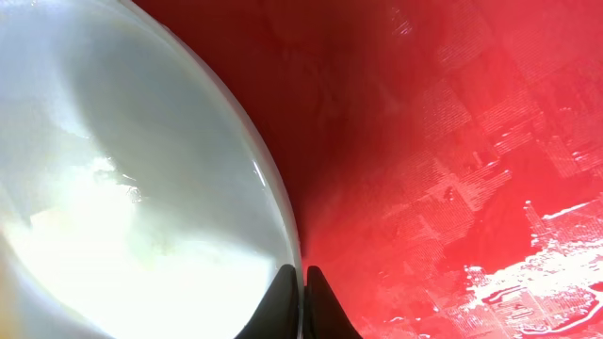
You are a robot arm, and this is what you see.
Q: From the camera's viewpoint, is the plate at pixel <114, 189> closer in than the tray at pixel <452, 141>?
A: no
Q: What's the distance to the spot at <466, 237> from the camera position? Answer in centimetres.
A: 8.7 centimetres
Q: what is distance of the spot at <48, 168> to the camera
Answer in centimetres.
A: 12.3 centimetres
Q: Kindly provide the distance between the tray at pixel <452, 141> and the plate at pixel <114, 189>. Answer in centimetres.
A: 11.9 centimetres
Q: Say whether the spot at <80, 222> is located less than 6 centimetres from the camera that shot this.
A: no
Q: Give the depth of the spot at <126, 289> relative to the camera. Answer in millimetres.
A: 138 millimetres
